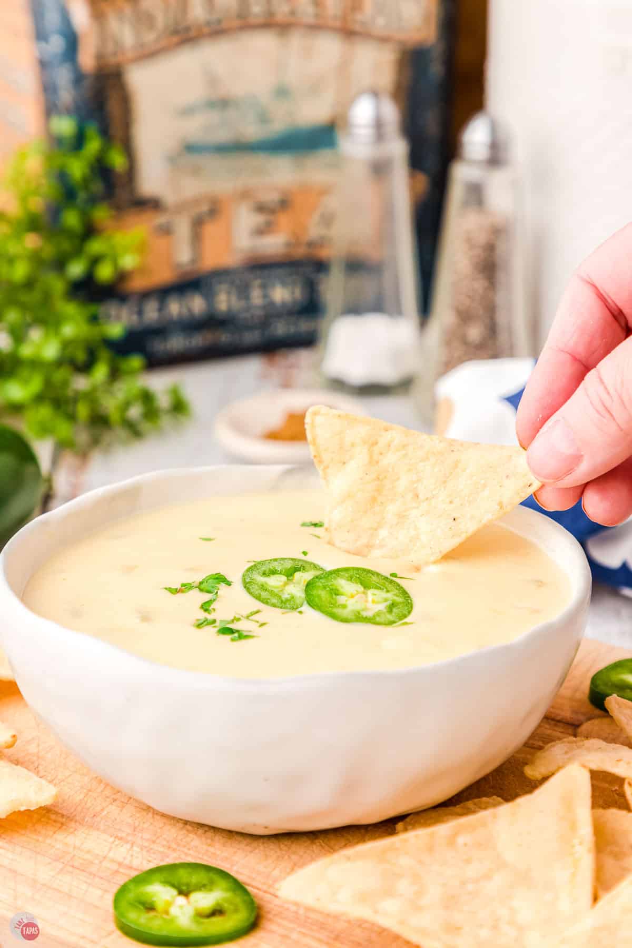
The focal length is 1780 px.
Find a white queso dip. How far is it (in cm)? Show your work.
Pixel: (288, 592)
Endpoints: (30, 581), (569, 600)
Size in pixels = sqrt((569 - 30)^2 + (600 - 581)^2) = 539 px
Actual size: about 13.6 cm
Distance from the camera = focal length * actual size / size in pixels = 1780 * 13.6 / 539 = 44.9 cm
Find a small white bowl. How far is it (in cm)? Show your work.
Pixel: (270, 417)
Endpoints: (219, 440), (353, 398)
Size in pixels = sqrt((353 - 219)^2 + (440 - 398)^2) = 140 px
Actual size: about 5.8 cm
Distance from the camera = focal length * actual size / size in pixels = 1780 * 5.8 / 140 = 73.7 cm
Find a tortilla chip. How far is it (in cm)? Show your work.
Pixel: (410, 485)
Endpoints: (318, 470), (523, 499)
Size in pixels = sqrt((523 - 318)^2 + (499 - 470)^2) = 207 px
Actual size: about 5.6 cm
Distance from the camera = focal length * actual size / size in pixels = 1780 * 5.6 / 207 = 48.2 cm
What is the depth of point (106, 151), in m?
0.792
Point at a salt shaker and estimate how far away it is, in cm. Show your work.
Pixel: (372, 259)
Endpoints: (368, 393), (374, 94)
Size in pixels = sqrt((374 - 368)^2 + (393 - 94)^2) = 299 px
Actual size: about 13.7 cm
Distance from the camera = focal length * actual size / size in pixels = 1780 * 13.7 / 299 = 81.6 cm
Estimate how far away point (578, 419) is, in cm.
45.0
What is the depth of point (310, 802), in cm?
41.5
